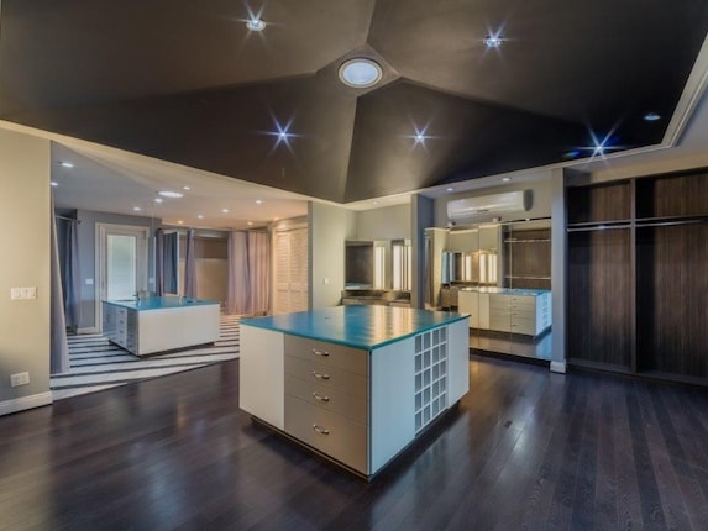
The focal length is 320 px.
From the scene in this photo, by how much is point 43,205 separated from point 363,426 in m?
3.52

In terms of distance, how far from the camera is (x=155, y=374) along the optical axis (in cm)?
396

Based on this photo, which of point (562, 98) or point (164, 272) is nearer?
point (562, 98)

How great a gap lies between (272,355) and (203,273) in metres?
7.95

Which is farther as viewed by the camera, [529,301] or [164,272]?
[164,272]

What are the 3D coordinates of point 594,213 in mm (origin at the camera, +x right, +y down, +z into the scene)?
(3087, -670, 4000)

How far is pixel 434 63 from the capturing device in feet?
8.31

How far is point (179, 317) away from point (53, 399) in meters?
1.82

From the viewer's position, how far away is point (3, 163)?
289cm

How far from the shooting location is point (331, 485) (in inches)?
75.4

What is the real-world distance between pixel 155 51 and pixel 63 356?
3.39 metres

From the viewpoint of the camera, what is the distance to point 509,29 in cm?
206

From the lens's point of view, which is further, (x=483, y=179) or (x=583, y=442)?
(x=483, y=179)

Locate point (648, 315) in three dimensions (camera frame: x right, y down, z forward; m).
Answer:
(3.49, 0.59, 3.68)

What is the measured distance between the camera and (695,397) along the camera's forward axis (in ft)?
10.1

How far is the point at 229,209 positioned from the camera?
654cm

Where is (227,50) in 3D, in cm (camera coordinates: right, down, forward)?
(-91, -157, 237)

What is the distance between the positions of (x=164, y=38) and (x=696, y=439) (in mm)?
4761

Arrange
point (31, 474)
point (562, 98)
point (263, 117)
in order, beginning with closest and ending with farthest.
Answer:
1. point (31, 474)
2. point (562, 98)
3. point (263, 117)

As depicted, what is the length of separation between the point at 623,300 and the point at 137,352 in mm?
6377

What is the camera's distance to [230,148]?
12.1 ft

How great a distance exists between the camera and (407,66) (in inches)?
104

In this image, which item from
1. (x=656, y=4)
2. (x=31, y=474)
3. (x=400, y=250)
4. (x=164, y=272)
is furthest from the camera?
(x=164, y=272)
